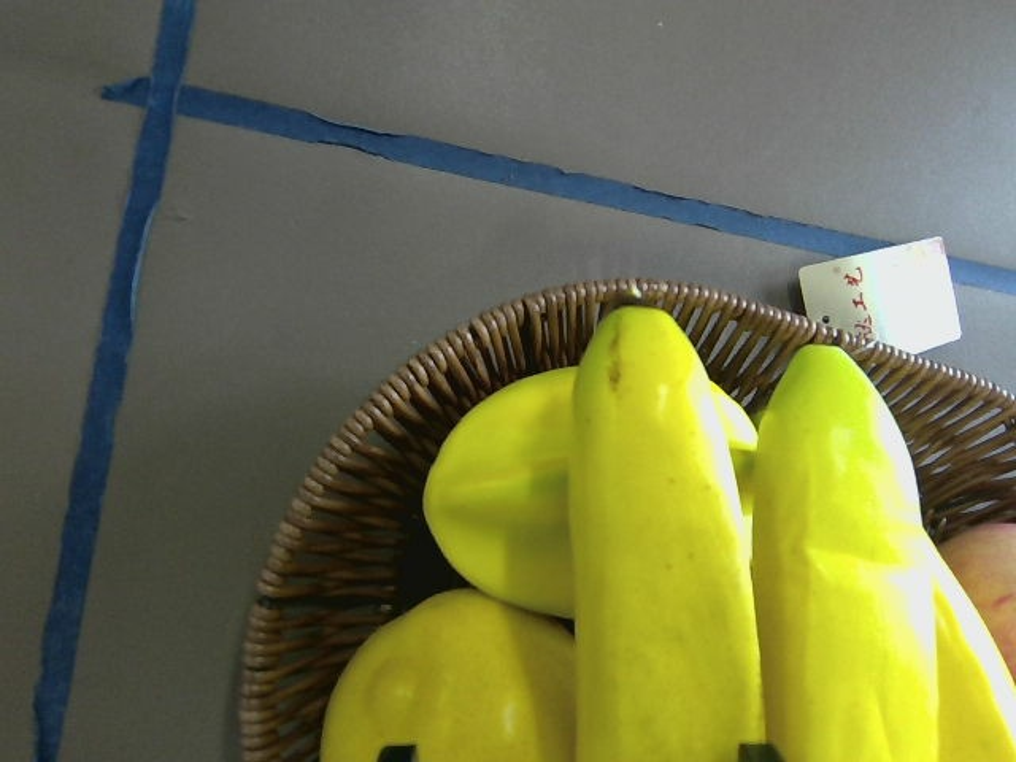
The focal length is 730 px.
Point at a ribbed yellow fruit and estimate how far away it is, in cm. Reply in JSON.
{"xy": [494, 508], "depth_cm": 18.9}
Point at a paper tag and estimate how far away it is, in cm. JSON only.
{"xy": [881, 296], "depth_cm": 27.9}
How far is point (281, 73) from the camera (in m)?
0.241
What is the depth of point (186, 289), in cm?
23.3
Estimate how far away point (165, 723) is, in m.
0.229
